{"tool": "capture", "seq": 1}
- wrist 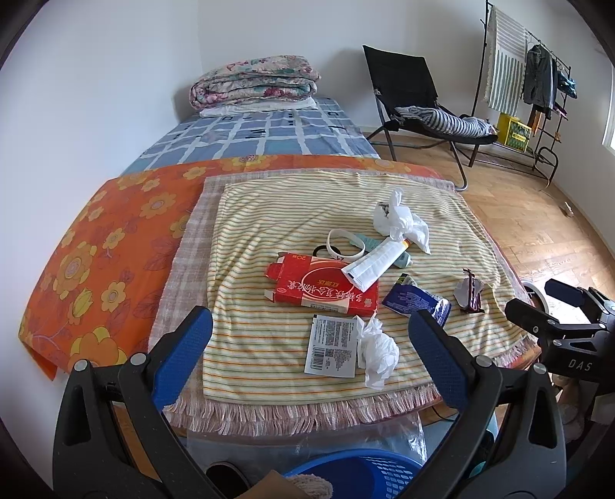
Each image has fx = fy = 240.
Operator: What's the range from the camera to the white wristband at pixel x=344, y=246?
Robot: 39.1 centimetres
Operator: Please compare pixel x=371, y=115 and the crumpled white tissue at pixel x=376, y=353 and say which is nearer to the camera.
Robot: the crumpled white tissue at pixel x=376, y=353
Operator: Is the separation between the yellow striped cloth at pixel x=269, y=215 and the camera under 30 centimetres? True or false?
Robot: false
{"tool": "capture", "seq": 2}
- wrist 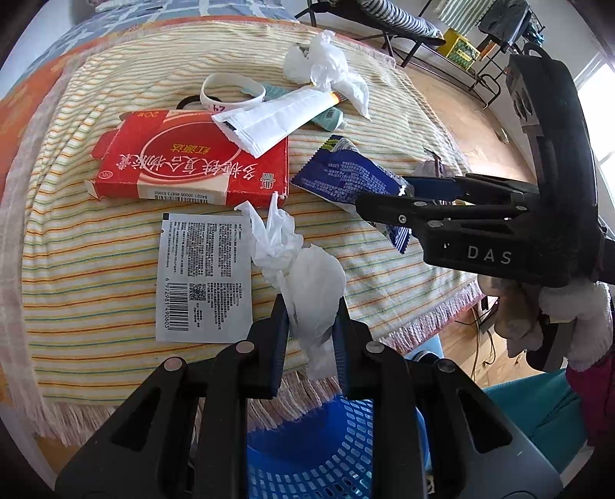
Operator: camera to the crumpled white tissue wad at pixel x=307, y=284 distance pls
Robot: 10.7 centimetres
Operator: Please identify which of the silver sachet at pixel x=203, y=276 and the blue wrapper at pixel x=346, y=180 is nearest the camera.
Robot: the silver sachet
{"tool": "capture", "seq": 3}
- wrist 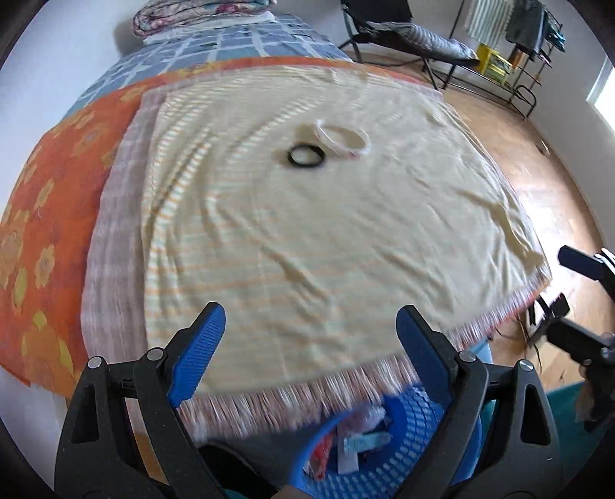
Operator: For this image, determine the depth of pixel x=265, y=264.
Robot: 19.5 centimetres
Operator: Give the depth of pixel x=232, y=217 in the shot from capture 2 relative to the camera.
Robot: 15.0 centimetres
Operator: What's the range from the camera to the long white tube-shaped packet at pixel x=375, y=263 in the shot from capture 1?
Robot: 32.3 centimetres
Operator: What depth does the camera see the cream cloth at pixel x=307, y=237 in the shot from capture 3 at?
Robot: 21.1 centimetres
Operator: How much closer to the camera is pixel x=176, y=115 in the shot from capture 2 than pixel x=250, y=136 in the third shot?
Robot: 11.9 centimetres
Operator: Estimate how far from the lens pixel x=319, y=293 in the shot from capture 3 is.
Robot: 19.0 centimetres
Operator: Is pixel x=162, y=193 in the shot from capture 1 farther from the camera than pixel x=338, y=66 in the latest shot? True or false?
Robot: true
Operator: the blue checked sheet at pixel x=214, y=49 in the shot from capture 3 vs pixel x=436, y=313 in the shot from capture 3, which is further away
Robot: the blue checked sheet at pixel x=214, y=49 in the shot from capture 3
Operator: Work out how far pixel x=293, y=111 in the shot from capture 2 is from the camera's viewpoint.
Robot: 16.3 centimetres
